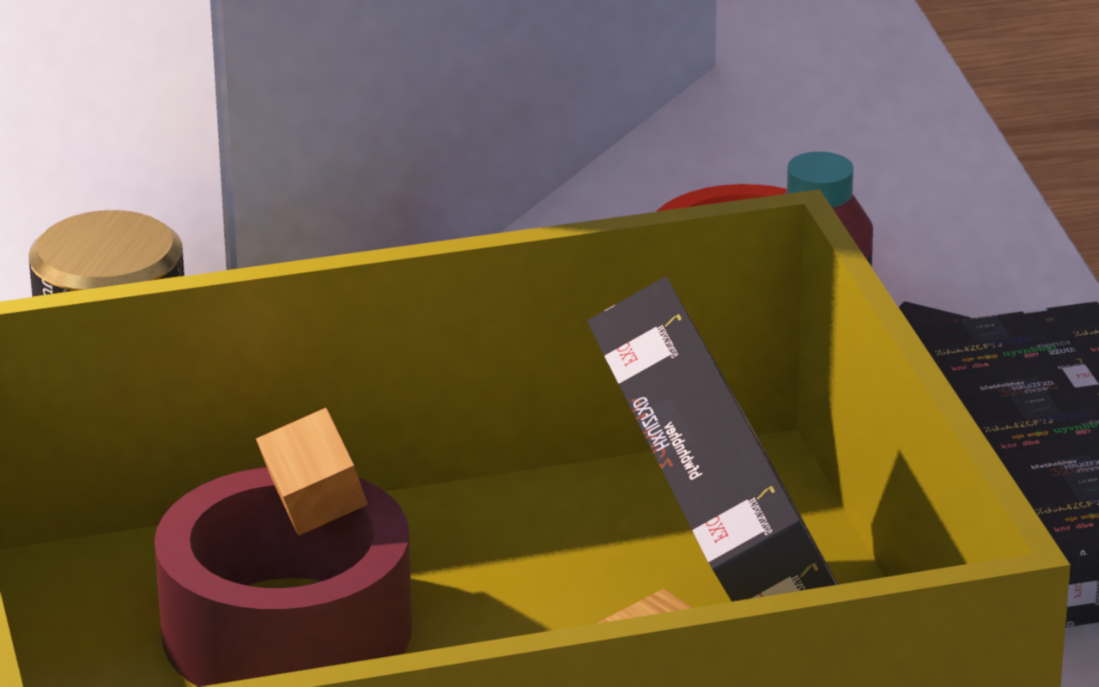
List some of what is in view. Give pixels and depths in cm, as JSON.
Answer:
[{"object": "cube", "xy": [312, 471], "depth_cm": 155.7}]

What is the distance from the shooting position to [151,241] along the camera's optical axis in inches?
64.17

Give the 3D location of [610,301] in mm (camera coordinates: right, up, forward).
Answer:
(26, 18, 1658)

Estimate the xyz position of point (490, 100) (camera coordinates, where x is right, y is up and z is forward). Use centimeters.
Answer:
(-2.8, 11.7, 183.6)

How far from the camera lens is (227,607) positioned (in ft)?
5.000

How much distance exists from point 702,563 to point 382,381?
160mm

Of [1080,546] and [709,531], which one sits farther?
[1080,546]

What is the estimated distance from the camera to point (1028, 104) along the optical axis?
3.792 metres

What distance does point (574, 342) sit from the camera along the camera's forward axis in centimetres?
166.4

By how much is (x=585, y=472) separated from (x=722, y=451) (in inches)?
9.02

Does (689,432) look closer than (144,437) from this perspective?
Yes

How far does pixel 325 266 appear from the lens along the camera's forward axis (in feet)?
5.298

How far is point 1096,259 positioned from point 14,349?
2070 millimetres

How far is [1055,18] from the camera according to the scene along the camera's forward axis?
12.976ft

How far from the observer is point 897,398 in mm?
1566

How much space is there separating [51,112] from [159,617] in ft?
0.815

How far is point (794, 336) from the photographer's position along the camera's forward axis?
1693 millimetres
